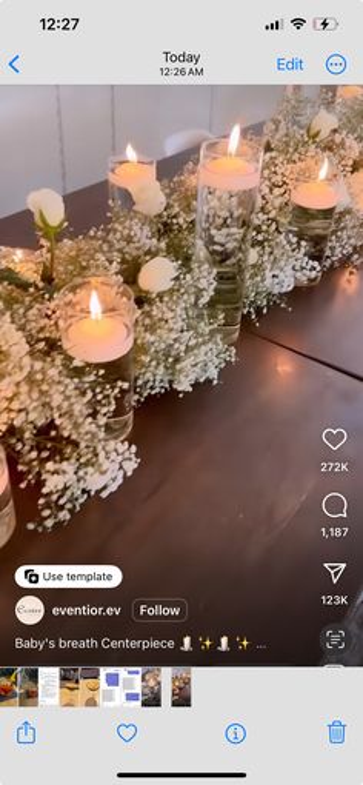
Q: Depth of the glass cylinder candle holder @ (228, 219) from the viewer?
(a) 612.0 cm (b) 126.6 cm (c) 278.3 cm
A: (b) 126.6 cm
Q: What's the camera's distance to the lit candle @ (97, 336)?
(a) 163.0 cm (b) 111.7 cm (c) 76.6 cm
A: (b) 111.7 cm
Q: i need the depth for the surface at (348, 667)
(a) 59.3 cm (b) 352.7 cm (c) 107.4 cm (d) 194.6 cm
A: (c) 107.4 cm
Q: Going by depth from the camera, is the surface at (268, 508) the nearer one relative to the surface at (354, 316)?
(a) Yes (b) No
A: (a) Yes
Q: please estimate depth for the surface at (323, 634)
(a) 104.3 cm (b) 216.9 cm
A: (a) 104.3 cm
Q: Say how far the lit candle @ (97, 336) is from the glass cylinder candle holder @ (228, 219).
(a) 8.5 cm (b) 14.9 cm (c) 26.1 cm (d) 4.9 cm
A: (c) 26.1 cm
